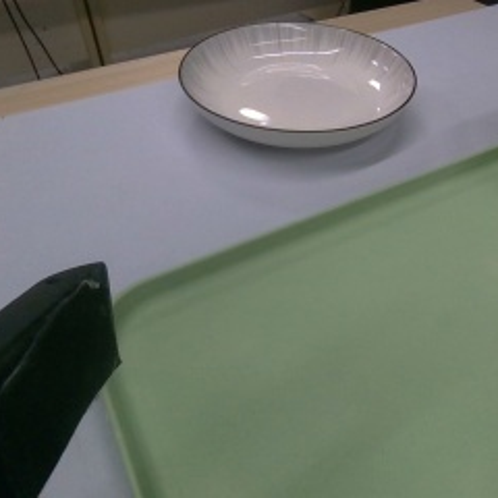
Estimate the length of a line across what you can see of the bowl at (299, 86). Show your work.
Physical size ≈ 17.4 cm
Edge pixels: (181, 85), (416, 85)
Size in pixels = 416 - 181 = 235 px
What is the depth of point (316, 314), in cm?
22.1
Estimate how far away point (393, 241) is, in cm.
25.6
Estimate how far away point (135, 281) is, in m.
0.238
